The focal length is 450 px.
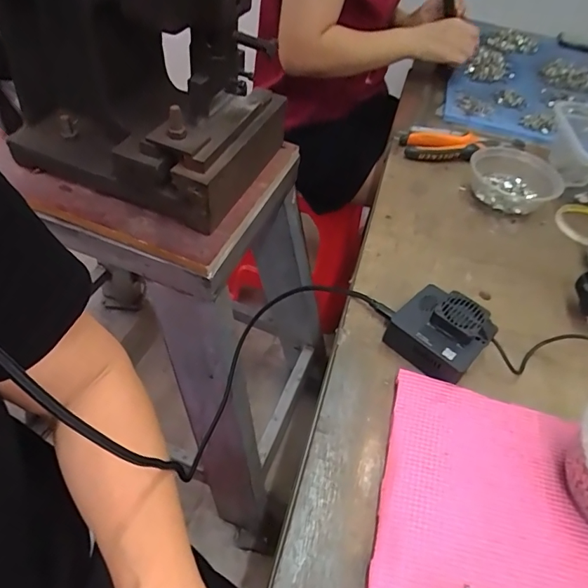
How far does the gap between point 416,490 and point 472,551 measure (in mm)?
51

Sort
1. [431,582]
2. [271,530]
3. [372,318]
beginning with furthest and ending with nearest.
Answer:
1. [271,530]
2. [372,318]
3. [431,582]

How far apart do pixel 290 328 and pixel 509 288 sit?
636mm

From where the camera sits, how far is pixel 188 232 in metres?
0.551

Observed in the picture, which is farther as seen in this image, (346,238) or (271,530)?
(346,238)

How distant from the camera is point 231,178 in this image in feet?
2.020

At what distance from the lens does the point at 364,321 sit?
0.444 m

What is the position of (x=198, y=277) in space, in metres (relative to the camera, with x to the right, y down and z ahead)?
(-0.114, -0.020, 0.534)

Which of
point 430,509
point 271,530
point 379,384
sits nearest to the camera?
point 430,509

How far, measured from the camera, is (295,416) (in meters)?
1.035

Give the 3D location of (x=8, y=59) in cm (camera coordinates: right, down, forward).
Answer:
(-34.0, -27.9, 53.4)

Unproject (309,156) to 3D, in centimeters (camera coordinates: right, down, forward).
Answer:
(3.2, -29.0, 94.6)

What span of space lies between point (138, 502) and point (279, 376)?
2.993 ft

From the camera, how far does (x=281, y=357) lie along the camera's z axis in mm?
1228

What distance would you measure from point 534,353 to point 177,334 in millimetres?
448

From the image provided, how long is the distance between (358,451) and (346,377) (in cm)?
7.0

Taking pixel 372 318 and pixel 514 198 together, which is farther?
pixel 514 198

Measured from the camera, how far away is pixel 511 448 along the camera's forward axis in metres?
0.358

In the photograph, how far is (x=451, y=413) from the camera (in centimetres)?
37.2

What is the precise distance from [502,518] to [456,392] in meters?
0.100

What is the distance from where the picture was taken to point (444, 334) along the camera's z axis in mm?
400

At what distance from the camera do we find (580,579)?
11.88 inches
